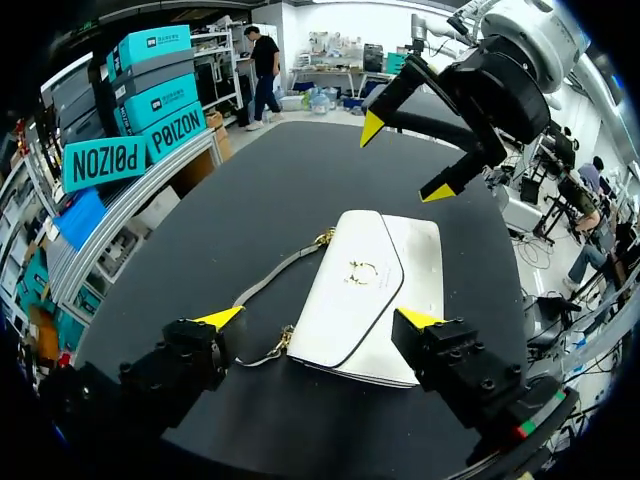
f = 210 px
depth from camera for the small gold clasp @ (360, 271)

approx. 21.6 centimeters

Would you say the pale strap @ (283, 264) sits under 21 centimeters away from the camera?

no

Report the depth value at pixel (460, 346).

approx. 6.1 centimeters

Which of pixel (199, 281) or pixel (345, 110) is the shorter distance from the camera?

pixel (199, 281)

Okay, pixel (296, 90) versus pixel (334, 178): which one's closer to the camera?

pixel (334, 178)

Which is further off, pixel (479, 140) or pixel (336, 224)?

pixel (336, 224)

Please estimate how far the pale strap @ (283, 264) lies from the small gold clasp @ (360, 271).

approx. 11.4 centimeters

